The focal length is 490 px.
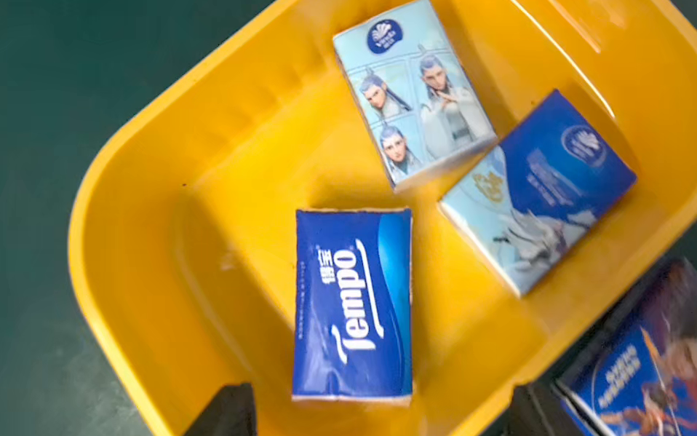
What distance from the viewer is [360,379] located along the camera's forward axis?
0.721 feet

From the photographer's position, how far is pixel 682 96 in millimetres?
202

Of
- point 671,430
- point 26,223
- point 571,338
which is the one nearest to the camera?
point 571,338

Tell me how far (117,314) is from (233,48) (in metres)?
0.107

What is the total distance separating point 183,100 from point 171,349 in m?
0.097

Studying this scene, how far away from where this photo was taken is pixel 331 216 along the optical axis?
0.747 ft

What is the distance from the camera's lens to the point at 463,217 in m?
0.224

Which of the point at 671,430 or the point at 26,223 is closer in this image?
the point at 671,430

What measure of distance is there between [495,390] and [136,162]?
16.5 cm

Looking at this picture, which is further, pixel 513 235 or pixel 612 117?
pixel 612 117

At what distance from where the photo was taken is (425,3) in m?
0.235

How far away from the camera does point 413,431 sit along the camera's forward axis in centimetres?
21.2

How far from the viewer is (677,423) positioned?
0.214 metres

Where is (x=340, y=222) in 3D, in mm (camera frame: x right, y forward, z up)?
(-3, 227, -1)

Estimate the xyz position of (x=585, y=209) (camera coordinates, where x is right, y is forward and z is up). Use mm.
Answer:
(109, 223, 5)

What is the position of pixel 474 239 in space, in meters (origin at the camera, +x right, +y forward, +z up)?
(0.058, 0.223, -0.008)

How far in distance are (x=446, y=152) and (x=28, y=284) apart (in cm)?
22.1

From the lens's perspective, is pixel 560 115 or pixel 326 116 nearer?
pixel 560 115

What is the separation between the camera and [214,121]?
0.224 metres

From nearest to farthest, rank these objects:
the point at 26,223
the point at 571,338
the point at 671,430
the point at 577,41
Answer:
the point at 571,338 → the point at 671,430 → the point at 577,41 → the point at 26,223

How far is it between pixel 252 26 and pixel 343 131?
7.8 centimetres

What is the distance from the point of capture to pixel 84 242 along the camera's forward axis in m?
0.192

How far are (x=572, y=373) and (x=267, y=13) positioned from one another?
0.201 meters
